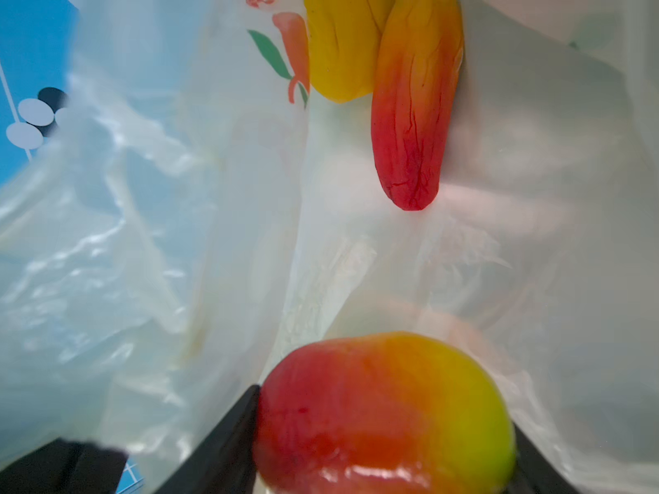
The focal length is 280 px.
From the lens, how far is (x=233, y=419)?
8.0cm

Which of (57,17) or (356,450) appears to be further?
(57,17)

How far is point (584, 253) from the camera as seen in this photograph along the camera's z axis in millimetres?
132

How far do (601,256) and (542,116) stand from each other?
7.4cm

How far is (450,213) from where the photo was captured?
193mm

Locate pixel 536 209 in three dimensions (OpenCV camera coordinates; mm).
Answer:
(119, -20, 147)

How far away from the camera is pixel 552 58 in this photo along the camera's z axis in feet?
0.402

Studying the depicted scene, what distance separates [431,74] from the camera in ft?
0.468

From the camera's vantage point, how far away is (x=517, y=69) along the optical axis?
137mm

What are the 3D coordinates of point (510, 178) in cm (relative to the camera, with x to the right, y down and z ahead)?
(10.9, -3.9, 15.4)

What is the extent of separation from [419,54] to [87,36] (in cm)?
55.7

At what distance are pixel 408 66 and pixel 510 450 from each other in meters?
0.160

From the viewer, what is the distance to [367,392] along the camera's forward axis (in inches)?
2.81

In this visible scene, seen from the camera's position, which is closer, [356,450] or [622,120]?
[356,450]

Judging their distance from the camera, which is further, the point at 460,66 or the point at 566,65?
the point at 460,66

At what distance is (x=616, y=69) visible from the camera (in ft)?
0.345

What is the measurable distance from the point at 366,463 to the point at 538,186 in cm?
15.5
